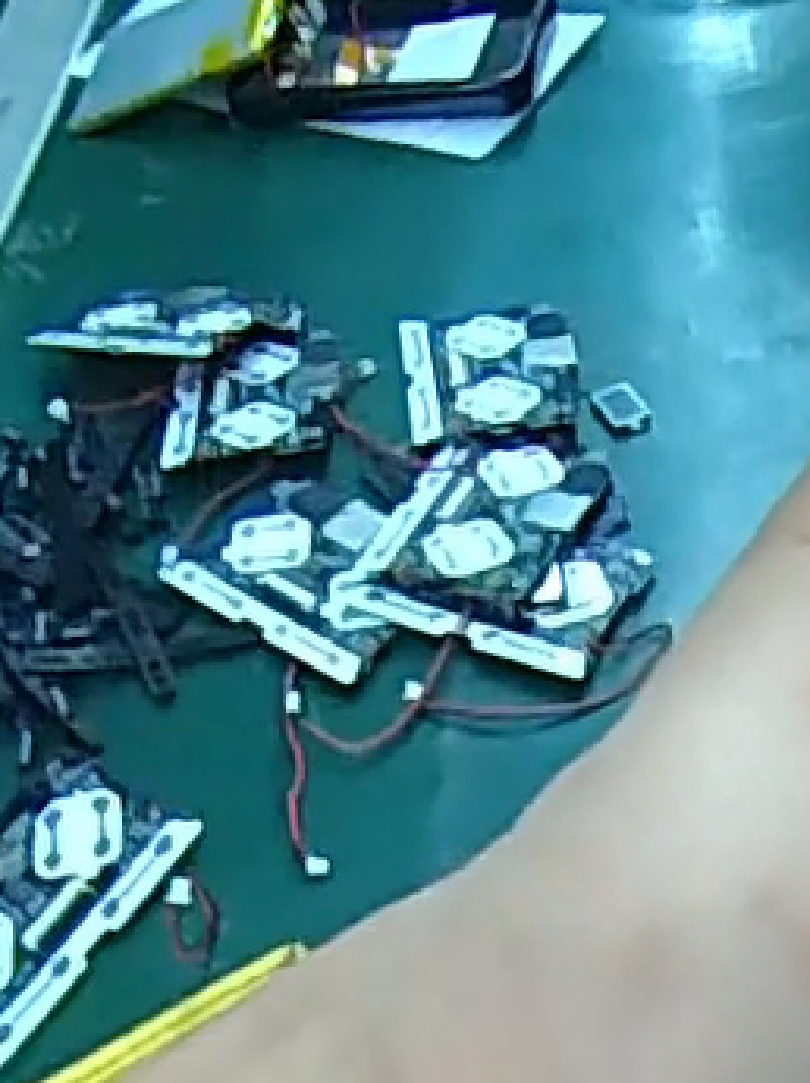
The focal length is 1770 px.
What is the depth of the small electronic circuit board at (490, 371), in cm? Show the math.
Opposite edges: (402, 386), (580, 365)
Physical size ≈ 5.0 cm
Size in the image = √((580 − 402)² + (386 − 365)²) = 179 px
Depth = focal length × physical size / size in the image = 1770 × 5.0 / 179 = 49.4 cm
